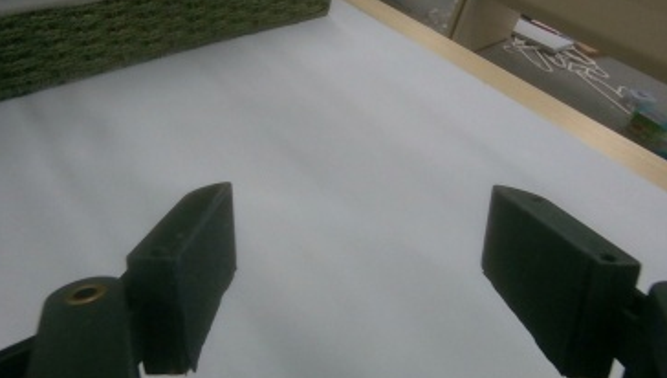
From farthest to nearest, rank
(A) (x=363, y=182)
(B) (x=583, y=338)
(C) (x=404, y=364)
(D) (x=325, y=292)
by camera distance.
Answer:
(A) (x=363, y=182) → (D) (x=325, y=292) → (C) (x=404, y=364) → (B) (x=583, y=338)

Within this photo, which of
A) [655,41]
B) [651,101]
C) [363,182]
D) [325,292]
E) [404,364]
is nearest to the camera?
[404,364]

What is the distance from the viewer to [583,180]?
1.156 ft

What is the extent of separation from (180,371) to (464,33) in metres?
2.09

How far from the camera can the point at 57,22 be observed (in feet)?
0.99

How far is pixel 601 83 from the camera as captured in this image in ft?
6.71

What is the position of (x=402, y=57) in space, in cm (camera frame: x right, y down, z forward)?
(7.9, -15.0, 45.6)

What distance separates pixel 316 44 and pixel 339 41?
0.03 meters

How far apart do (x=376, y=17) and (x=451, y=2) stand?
2.17m

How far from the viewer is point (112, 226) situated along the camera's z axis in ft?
0.81

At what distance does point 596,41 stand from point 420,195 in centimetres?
156.9

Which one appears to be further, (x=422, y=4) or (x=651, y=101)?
(x=422, y=4)

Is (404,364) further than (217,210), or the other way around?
(404,364)

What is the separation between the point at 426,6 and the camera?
2.33 metres

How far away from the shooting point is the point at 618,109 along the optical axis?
1893 mm

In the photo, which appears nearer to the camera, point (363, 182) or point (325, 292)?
point (325, 292)

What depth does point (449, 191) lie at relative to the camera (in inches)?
12.47

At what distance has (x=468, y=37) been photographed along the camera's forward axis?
194.9cm

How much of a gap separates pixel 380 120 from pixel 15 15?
0.30 m

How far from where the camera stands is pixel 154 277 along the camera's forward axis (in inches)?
2.65

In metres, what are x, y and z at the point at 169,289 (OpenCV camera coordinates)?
(-0.028, 0.017, 0.068)

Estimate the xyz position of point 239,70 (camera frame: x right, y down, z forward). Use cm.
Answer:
(-9.3, -11.7, 38.8)

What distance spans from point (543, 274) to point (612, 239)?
0.931ft
